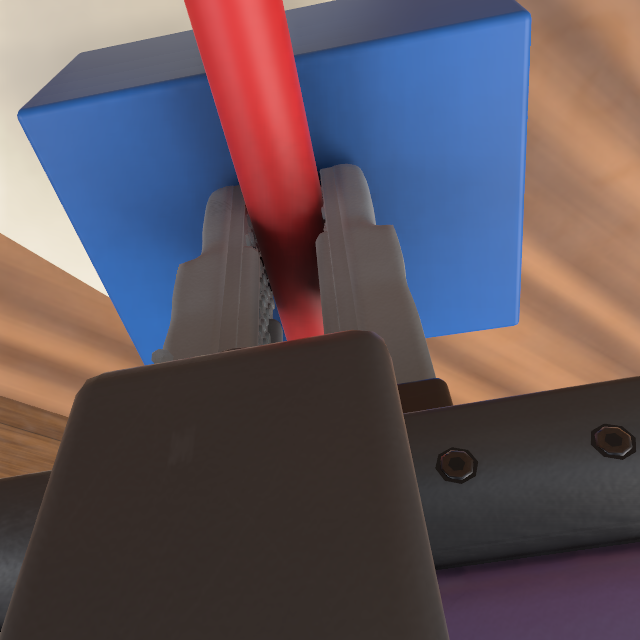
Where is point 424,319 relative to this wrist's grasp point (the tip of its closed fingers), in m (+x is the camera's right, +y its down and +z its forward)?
(0.038, 0.026, 0.024)

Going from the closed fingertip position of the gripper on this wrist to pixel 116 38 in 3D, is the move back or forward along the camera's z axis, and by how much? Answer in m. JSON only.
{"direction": "forward", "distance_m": 0.065}

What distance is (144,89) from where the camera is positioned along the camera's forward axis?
13.6 centimetres

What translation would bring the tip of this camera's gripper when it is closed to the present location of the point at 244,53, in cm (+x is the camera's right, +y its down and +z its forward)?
(-0.7, -2.3, -4.8)

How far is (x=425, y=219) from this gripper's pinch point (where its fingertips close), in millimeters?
35

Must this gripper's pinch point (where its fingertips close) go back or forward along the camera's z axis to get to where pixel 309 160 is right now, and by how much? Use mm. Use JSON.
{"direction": "back", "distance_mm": 28}

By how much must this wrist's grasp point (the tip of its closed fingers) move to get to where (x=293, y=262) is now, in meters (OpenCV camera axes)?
(0.000, 0.012, -0.017)

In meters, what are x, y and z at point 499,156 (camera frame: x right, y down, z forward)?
(0.044, -0.041, 0.147)

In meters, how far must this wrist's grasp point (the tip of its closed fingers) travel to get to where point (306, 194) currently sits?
0.026

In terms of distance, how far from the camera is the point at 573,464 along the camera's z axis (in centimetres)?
6.6

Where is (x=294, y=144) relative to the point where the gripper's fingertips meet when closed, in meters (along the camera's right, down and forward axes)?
(0.001, -0.010, -0.033)

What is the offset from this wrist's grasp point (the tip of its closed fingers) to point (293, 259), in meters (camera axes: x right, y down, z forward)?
(0.000, 0.012, -0.017)

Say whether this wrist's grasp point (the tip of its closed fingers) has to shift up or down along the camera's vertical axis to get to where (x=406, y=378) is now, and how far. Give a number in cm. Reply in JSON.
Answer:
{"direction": "down", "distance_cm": 3.5}

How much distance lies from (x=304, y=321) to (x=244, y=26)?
7.1cm

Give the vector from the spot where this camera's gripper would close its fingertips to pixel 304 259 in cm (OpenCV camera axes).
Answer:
(0.3, 1.2, -1.7)

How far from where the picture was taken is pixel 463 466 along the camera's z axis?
0.068m

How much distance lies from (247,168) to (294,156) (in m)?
0.010

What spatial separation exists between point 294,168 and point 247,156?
0.010m

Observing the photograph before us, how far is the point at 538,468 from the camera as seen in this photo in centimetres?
6.6

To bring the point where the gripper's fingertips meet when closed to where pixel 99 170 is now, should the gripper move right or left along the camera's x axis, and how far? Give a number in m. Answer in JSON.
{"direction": "left", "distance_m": 0.048}
